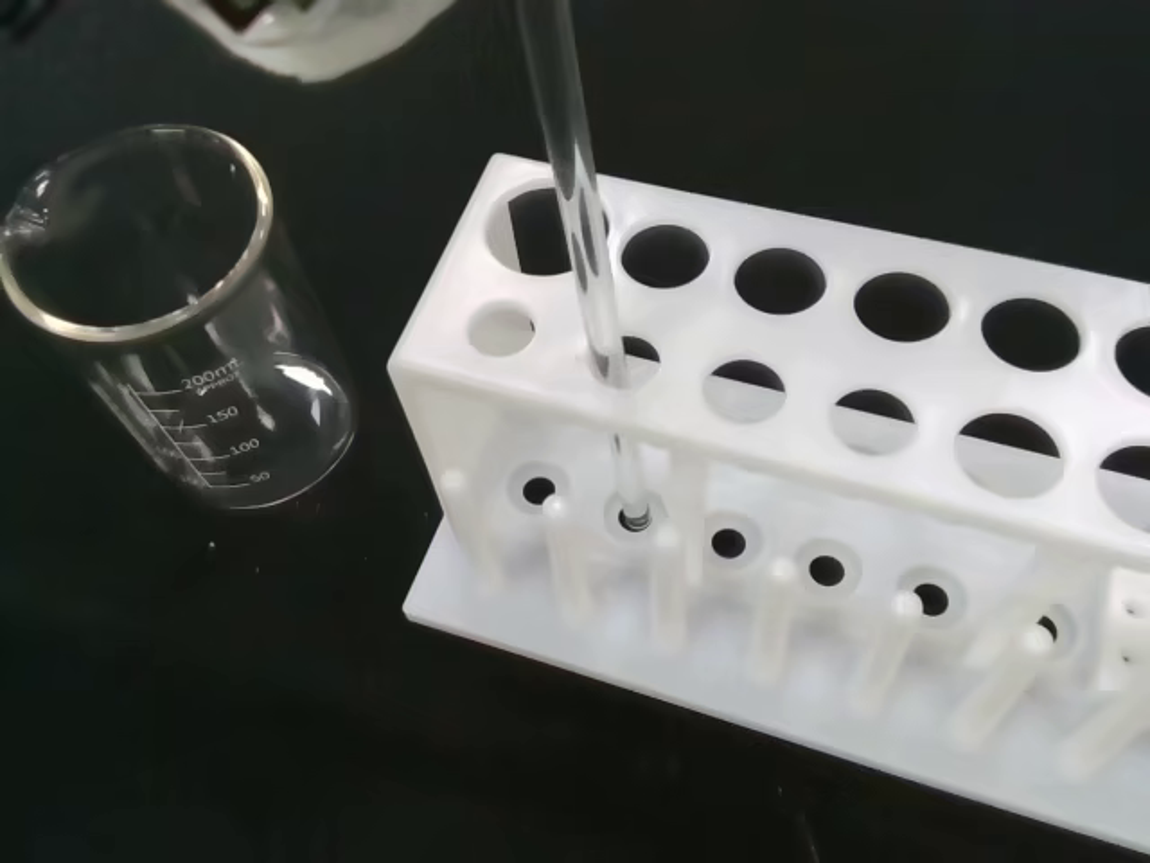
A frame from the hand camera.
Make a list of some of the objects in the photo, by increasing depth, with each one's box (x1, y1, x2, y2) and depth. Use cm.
white test tube rack: [390, 156, 1150, 850], 23.4 cm
glass beaker: [0, 126, 356, 509], 31.2 cm

